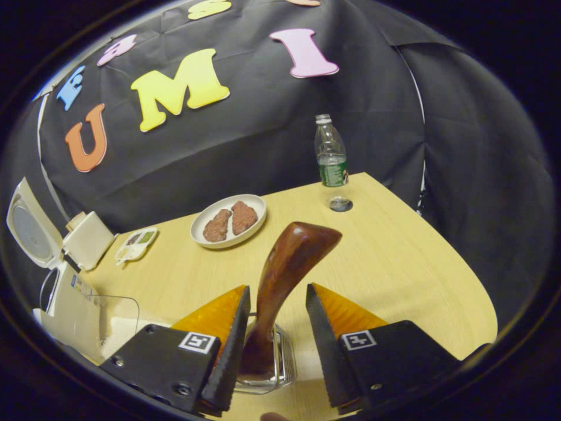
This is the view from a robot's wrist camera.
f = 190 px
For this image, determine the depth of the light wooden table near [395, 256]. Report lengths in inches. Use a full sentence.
The light wooden table near [395, 256] appears at a camera distance of 9.8 inches.
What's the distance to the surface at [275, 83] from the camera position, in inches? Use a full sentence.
Relative to the camera, the surface at [275, 83] sits at a depth of 19.0 inches.
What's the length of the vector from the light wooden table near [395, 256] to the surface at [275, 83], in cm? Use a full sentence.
In the real scene, the light wooden table near [395, 256] and the surface at [275, 83] are separated by 63.0 centimeters, point to point.
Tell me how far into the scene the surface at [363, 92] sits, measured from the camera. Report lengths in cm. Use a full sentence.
In camera coordinates, the surface at [363, 92] has a depth of 51.0 centimeters.
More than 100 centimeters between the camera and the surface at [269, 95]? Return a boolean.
False
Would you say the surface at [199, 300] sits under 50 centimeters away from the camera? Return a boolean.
True
